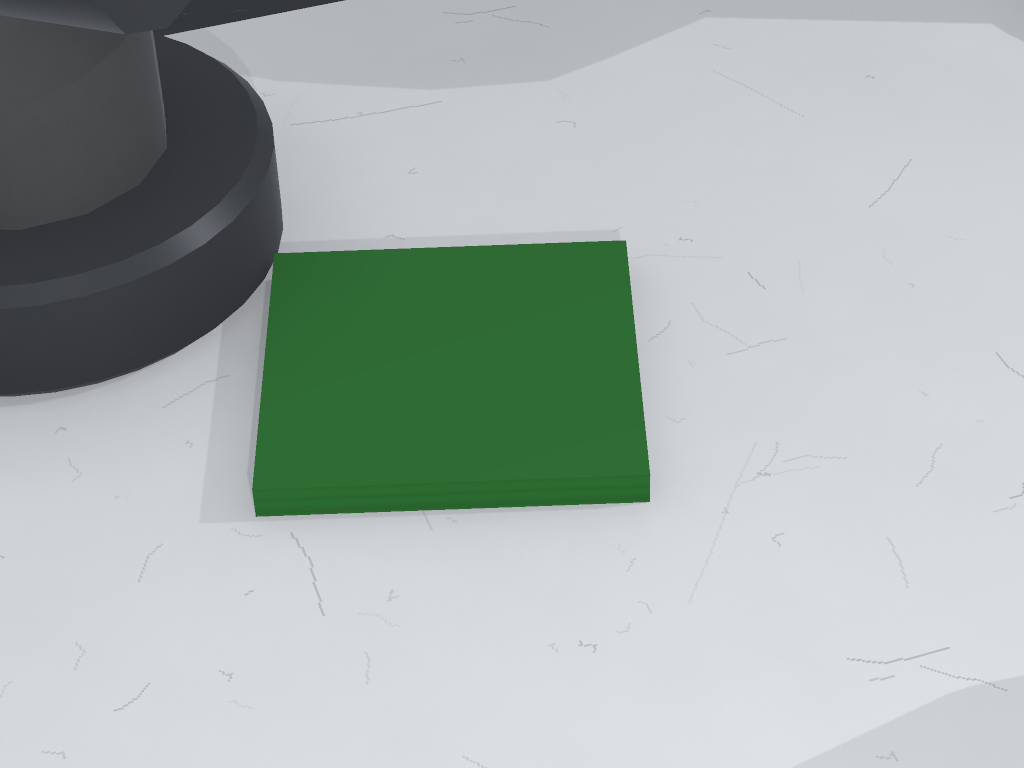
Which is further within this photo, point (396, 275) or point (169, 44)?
point (169, 44)

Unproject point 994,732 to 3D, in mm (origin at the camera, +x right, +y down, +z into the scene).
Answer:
(103, 75, 501)

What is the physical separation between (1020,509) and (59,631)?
226 millimetres

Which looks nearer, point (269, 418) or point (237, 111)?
point (269, 418)

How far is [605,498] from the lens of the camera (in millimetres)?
559

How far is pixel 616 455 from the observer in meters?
0.560

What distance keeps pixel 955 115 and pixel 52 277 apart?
10.68 inches

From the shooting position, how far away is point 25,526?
56.0 centimetres

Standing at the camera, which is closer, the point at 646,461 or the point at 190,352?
the point at 646,461

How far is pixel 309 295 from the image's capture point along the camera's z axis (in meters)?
0.613

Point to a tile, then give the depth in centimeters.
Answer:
(450,380), 58.4 centimeters

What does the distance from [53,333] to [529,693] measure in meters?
0.159

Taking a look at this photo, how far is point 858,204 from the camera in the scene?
652mm

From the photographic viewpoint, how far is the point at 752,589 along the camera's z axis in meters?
0.536

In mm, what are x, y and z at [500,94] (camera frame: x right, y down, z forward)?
(-3, -87, 701)

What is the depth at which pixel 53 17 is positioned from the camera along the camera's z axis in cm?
54.8

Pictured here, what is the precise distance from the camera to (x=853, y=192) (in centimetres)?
65.7

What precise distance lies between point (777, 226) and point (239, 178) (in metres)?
0.149
